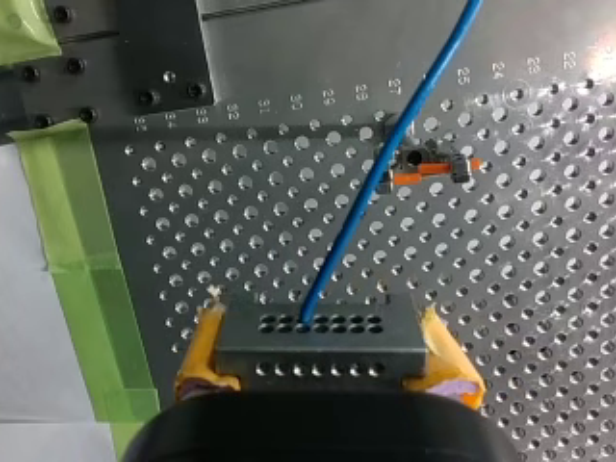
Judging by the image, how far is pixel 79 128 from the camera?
1.219 ft

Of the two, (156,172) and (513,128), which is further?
(156,172)

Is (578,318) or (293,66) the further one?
(578,318)

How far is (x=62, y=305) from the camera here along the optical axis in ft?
1.34

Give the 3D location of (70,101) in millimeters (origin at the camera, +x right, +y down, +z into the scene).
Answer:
(-149, -81, 369)

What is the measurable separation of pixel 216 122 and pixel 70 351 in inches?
7.83

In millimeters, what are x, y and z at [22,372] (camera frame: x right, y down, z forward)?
(-210, 104, 426)

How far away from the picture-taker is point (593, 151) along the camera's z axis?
35.1 cm

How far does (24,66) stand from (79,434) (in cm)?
26.5

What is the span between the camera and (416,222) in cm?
36.9

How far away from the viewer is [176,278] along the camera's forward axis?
0.40 m

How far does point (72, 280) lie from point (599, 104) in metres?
0.35

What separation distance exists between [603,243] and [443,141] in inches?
4.72

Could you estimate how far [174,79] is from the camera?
0.36m

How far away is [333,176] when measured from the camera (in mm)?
366

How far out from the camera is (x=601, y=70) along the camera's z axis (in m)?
0.34

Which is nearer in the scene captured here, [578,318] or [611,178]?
[611,178]
